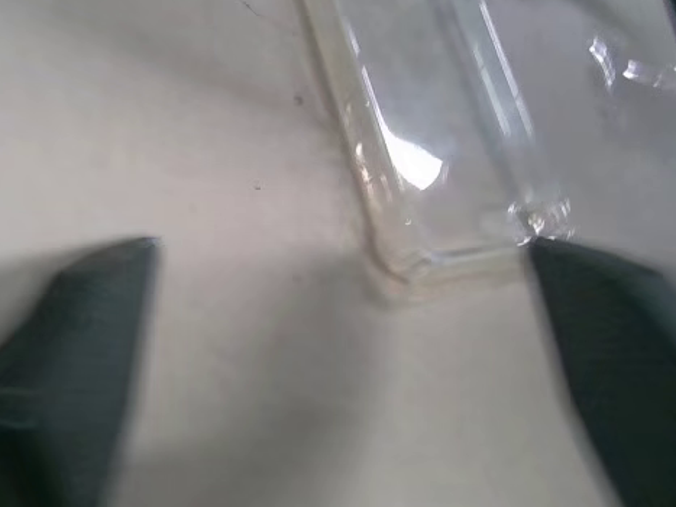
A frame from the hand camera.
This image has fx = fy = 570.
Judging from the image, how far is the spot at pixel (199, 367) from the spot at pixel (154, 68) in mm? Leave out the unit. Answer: 57
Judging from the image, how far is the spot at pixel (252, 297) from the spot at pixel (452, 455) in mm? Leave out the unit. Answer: 51
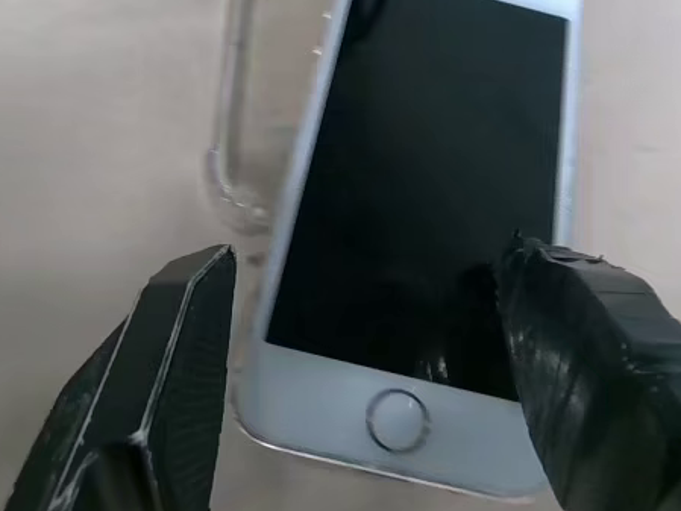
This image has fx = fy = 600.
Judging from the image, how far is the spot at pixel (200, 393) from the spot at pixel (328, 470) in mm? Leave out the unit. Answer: 41
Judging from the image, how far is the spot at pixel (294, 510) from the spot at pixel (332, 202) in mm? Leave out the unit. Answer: 54
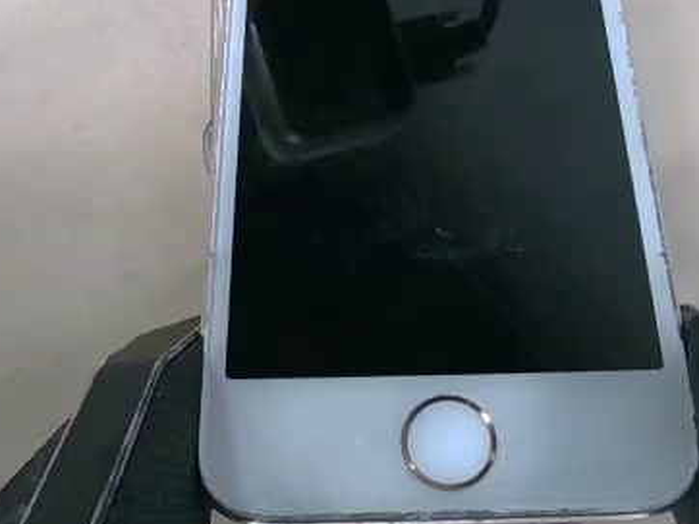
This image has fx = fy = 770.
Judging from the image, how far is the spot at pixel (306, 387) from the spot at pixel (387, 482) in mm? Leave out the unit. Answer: 14
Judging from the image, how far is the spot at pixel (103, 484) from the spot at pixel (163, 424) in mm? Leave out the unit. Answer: 11
